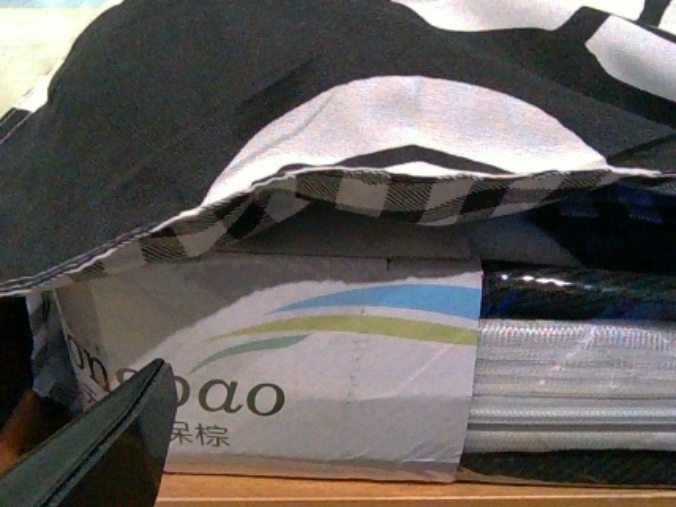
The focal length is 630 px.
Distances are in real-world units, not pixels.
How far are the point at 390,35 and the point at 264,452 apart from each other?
0.443 feet

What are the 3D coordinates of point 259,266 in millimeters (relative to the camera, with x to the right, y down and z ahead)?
(-22, 4, 182)

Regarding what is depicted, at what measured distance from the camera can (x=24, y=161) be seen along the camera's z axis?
19.0 centimetres

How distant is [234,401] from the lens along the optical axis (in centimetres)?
19.3

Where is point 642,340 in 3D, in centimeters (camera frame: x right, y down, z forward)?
(9.3, 2.6, 18.7)

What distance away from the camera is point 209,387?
192mm

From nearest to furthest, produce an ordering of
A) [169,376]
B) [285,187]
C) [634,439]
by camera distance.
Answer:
1. [169,376]
2. [285,187]
3. [634,439]

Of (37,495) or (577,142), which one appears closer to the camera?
(37,495)

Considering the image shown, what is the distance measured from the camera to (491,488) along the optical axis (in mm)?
206

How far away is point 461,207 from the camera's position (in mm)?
162

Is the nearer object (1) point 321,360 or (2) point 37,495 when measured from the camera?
(2) point 37,495

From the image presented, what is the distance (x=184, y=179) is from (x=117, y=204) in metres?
0.018

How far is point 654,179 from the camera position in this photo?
151 mm

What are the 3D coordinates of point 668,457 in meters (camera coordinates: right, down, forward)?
(0.109, 0.067, 0.202)

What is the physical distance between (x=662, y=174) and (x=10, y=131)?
0.201 m

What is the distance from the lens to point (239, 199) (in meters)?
0.153

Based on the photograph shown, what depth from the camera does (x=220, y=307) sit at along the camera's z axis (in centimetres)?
18.4

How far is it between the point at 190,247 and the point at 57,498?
3.68 inches

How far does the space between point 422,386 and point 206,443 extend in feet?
0.232

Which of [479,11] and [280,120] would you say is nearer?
[280,120]

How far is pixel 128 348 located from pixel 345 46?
0.357ft

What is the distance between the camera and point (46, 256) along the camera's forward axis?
155mm

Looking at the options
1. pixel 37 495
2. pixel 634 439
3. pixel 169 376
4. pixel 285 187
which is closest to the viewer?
pixel 37 495
